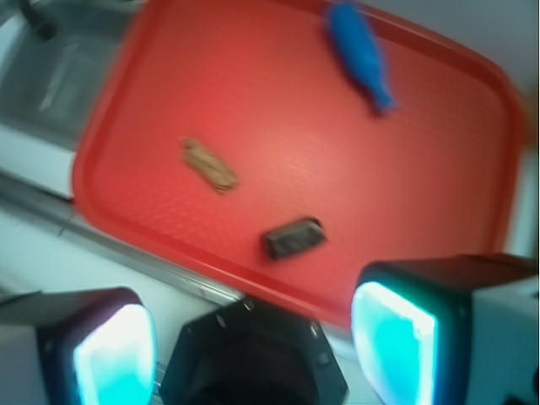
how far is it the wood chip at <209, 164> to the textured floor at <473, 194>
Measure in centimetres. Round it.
25 cm

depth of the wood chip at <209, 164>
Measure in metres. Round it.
0.26 m

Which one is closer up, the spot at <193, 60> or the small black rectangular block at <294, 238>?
the small black rectangular block at <294, 238>

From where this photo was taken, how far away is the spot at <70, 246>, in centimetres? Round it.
25 cm

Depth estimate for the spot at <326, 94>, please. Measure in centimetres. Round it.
26 cm

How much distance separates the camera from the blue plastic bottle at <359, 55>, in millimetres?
251 mm

